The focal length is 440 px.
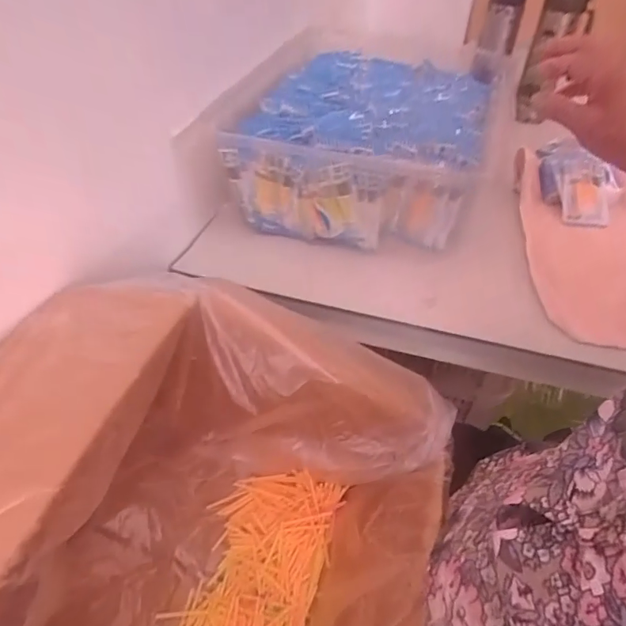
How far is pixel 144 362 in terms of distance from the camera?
309 millimetres

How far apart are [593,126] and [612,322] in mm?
208

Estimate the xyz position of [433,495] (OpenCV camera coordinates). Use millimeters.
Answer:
(103, 156, 358)

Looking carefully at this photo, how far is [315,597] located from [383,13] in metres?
1.088

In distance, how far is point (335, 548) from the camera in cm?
44.2

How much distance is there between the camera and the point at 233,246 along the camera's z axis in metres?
0.596

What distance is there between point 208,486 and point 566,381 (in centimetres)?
42.5

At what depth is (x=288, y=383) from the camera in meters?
0.360

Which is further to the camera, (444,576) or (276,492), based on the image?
(276,492)

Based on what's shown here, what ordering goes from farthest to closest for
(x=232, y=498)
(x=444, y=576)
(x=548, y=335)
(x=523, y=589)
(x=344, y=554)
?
(x=232, y=498)
(x=548, y=335)
(x=344, y=554)
(x=444, y=576)
(x=523, y=589)

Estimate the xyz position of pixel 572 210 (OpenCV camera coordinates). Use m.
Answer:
(0.364, -0.142, 0.612)

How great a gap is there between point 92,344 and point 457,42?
132.4 centimetres

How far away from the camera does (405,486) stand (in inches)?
15.44

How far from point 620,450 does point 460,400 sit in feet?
2.231

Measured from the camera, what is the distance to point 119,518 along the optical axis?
18.00 inches

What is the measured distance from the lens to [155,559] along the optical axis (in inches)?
18.12

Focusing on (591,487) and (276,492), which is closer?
(591,487)

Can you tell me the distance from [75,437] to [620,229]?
0.681m

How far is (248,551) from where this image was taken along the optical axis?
485mm

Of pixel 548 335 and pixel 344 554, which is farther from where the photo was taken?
pixel 548 335

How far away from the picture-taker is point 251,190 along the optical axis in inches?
21.98

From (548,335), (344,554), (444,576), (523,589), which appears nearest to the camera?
(523,589)

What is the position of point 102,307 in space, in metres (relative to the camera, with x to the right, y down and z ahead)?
(-0.158, -0.002, 0.354)
